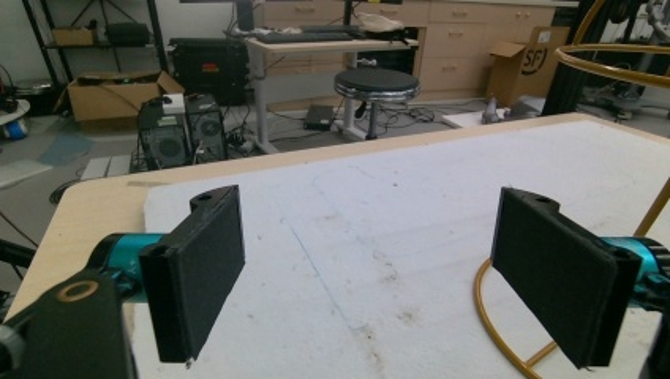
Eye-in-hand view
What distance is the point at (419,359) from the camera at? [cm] 22.2 centimeters
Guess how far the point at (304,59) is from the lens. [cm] 238.6 centimeters
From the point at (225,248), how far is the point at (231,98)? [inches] 110.6 inches
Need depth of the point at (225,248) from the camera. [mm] 89 millimeters
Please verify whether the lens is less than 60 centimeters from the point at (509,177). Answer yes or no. yes
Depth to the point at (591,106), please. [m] 2.938 meters
